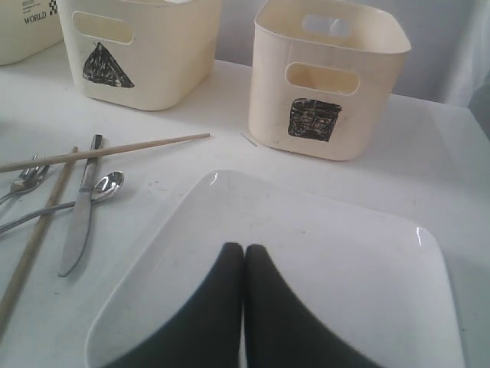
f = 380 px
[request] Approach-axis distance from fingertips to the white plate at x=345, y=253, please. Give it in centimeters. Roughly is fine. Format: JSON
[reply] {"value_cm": 20}
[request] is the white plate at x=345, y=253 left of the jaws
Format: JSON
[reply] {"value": false}
